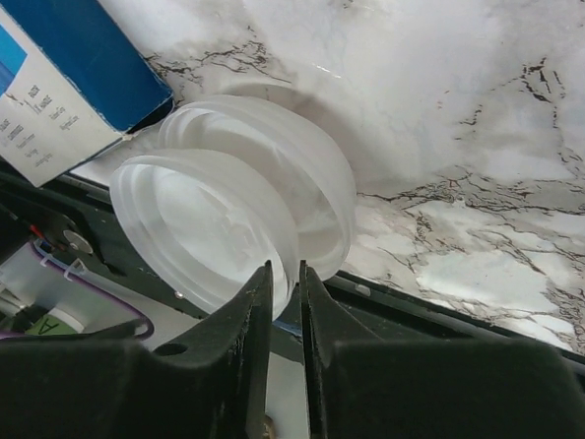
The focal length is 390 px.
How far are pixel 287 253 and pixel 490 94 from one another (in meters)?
0.088

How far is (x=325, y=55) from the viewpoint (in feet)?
0.414

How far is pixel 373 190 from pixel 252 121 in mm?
57

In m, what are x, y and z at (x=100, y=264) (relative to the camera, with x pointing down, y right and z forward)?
(0.043, -0.183, 0.371)

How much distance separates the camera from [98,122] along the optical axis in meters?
0.152

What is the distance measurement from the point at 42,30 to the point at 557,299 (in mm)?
222

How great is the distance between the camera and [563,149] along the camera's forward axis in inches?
4.47

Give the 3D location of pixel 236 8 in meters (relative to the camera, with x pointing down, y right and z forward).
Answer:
(-0.070, -0.018, 0.128)

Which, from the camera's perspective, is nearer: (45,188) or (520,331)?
(520,331)

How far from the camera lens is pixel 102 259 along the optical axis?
36.1cm

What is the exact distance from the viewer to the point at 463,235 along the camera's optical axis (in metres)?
0.155

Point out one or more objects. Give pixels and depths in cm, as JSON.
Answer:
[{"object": "translucent white lid", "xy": [196, 225], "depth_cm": 18.1}]

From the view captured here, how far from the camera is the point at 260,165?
0.160 metres

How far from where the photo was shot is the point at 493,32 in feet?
0.330

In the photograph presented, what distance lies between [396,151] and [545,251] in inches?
2.71

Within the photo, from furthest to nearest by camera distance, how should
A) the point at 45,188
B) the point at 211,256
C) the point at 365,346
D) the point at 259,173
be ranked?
the point at 45,188 > the point at 211,256 > the point at 259,173 > the point at 365,346

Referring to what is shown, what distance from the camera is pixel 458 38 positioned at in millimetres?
105

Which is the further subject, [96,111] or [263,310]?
[96,111]
